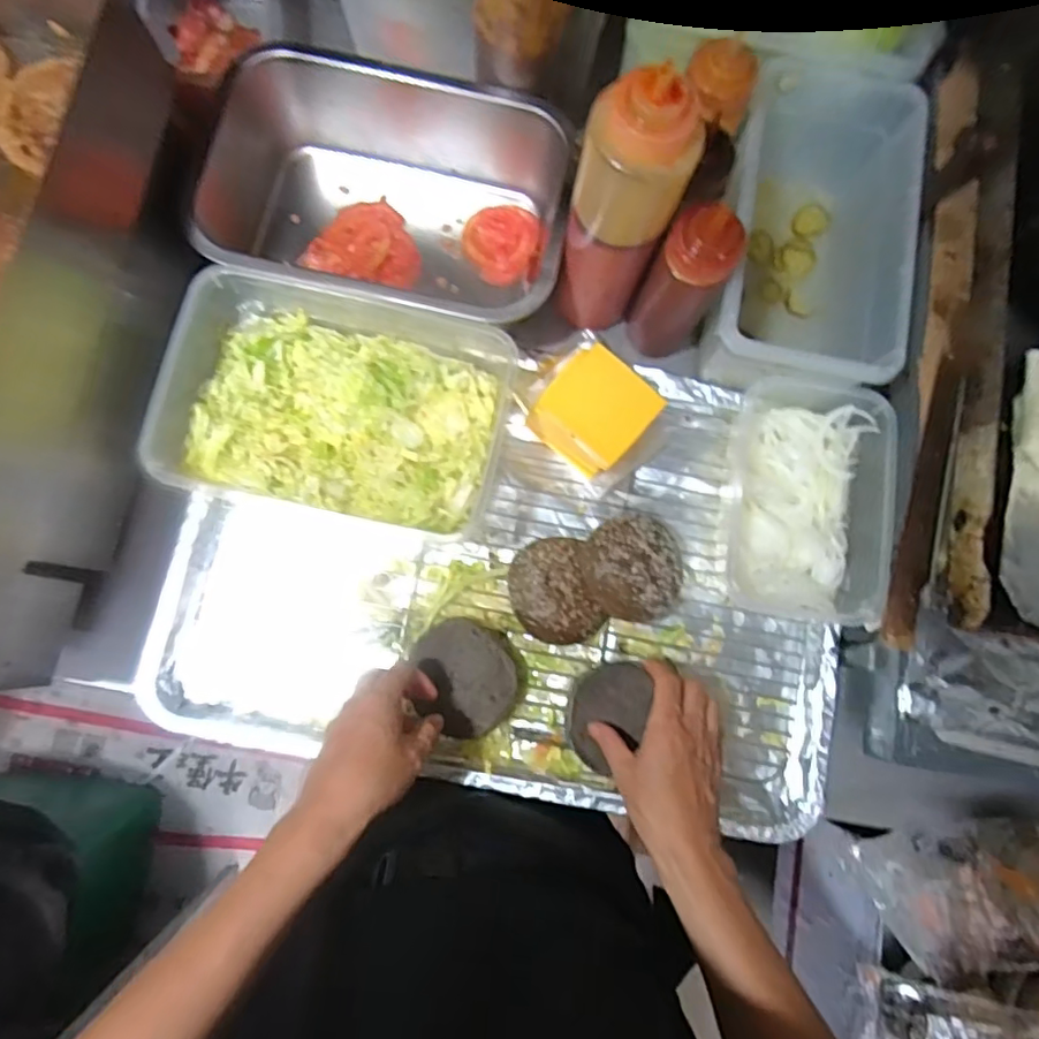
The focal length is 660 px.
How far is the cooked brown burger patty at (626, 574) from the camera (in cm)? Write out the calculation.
Edge pixels: (632, 512), (632, 622)
Physical size ≈ 9.5 cm
Size in pixels = 622 − 512 = 110 px
Distance from the camera = focal length × physical size / size in pixels = 660 × 9.5 / 110 = 57.0 cm
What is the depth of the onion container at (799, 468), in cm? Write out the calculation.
Edge pixels: (808, 380), (808, 621)
Physical size ≈ 21.9 cm
Size in pixels = 621 − 380 = 241 px
Distance from the camera = focal length × physical size / size in pixels = 660 × 21.9 / 241 = 60.0 cm
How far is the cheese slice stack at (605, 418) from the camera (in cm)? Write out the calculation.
Edge pixels: (548, 371), (635, 447)
Physical size ≈ 10.3 cm
Size in pixels = √((635 − 548)² + (447 − 371)²) = 116 px
Distance from the camera = focal length × physical size / size in pixels = 660 × 10.3 / 116 = 58.6 cm
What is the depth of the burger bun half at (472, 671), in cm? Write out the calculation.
Edge pixels: (465, 617), (465, 740)
Physical size ≈ 10.4 cm
Size in pixels = 740 − 617 = 123 px
Distance from the camera = focal length × physical size / size in pixels = 660 × 10.4 / 123 = 55.8 cm
